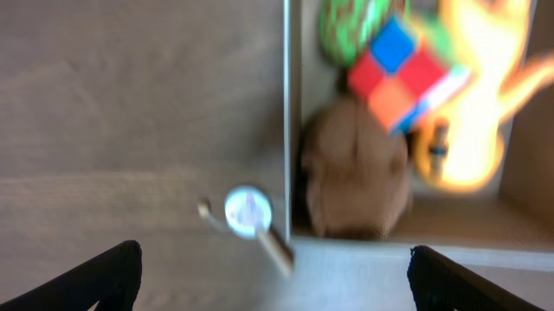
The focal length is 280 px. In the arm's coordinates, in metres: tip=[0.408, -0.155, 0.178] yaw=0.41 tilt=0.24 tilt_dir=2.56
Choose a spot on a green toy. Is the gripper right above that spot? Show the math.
Green toy: pixel (347, 31)
Where the gripper would land: (295, 172)
Gap right in the picture ≈ 0.030 m
Gap up in the picture ≈ 0.089 m
Picture right, in the arm's axes = (cos(yaw), sin(yaw)) = (cos(0.41), sin(0.41)) = (0.917, 0.399)
Picture up, in the arm's axes = (-sin(yaw), cos(yaw)) = (-0.399, 0.917)
Move = gap right × picture right + gap up × picture up = 0.030 × (0.917, 0.399) + 0.089 × (-0.399, 0.917) = (-0.008, 0.094) m
New position = tip + move = (0.408, -0.155) + (-0.008, 0.094) = (0.400, -0.061) m
Length of the move = √((-0.008)² + 0.094²) = 0.094 m
Lined up (within 0.02 m)? 0.094 ≥ 0.02, so no
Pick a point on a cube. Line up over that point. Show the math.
Cube: pixel (404, 71)
Where the gripper would land: (295, 172)
Gap right in the picture ≈ 0.062 m
Gap up in the picture ≈ 0.064 m
Picture right, in the arm's axes = (cos(yaw), sin(yaw)) = (cos(0.41), sin(0.41)) = (0.917, 0.399)
Picture up, in the arm's axes = (-sin(yaw), cos(yaw)) = (-0.399, 0.917)
Move = gap right × picture right + gap up × picture up = 0.062 × (0.917, 0.399) + 0.064 × (-0.399, 0.917) = (0.031, 0.083) m
New position = tip + move = (0.408, -0.155) + (0.031, 0.083) = (0.439, -0.072) m
Length of the move = √(0.031² + 0.083²) = 0.089 m
Lined up to begin with (within 0.02 m)? 0.089 ≥ 0.02, so no
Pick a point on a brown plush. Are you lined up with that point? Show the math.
Brown plush: pixel (357, 173)
Where the gripper would land: (295, 172)
Gap right in the picture ≈ 0.037 m
Gap up in the picture ≈ 0.005 m
Picture right, in the arm's axes = (cos(yaw), sin(yaw)) = (cos(0.41), sin(0.41)) = (0.917, 0.399)
Picture up, in the arm's axes = (-sin(yaw), cos(yaw)) = (-0.399, 0.917)
Move = gap right × picture right + gap up × picture up = 0.037 × (0.917, 0.399) + 0.005 × (-0.399, 0.917) = (0.032, 0.019) m
New position = tip + move = (0.408, -0.155) + (0.032, 0.019) = (0.440, -0.136) m
Length of the move = √(0.032² + 0.019²) = 0.037 m
Lined up (within 0.02 m)? 0.037 ≥ 0.02, so no
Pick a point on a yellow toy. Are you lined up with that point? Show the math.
Yellow toy: pixel (475, 112)
Where the gripper would land: (295, 172)
Gap right in the picture ≈ 0.114 m
Gap up in the picture ≈ 0.040 m
Picture right, in the arm's axes = (cos(yaw), sin(yaw)) = (cos(0.41), sin(0.41)) = (0.917, 0.399)
Picture up, in the arm's axes = (-sin(yaw), cos(yaw)) = (-0.399, 0.917)
Move = gap right × picture right + gap up × picture up = 0.114 × (0.917, 0.399) + 0.040 × (-0.399, 0.917) = (0.089, 0.082) m
New position = tip + move = (0.408, -0.155) + (0.089, 0.082) = (0.497, -0.073) m
Length of the move = √(0.089² + 0.082²) = 0.121 m
Lined up (within 0.02 m)? 0.121 ≥ 0.02, so no
